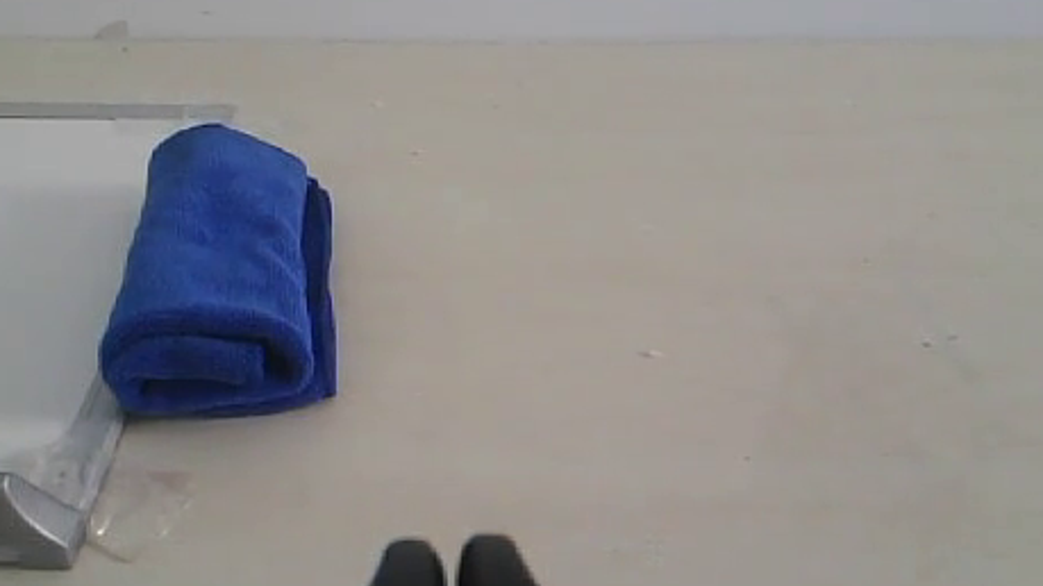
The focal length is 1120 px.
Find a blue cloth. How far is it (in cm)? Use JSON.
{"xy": [221, 325], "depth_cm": 37.5}
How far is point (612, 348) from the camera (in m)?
0.43
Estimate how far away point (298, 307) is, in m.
0.39
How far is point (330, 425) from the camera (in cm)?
39.2
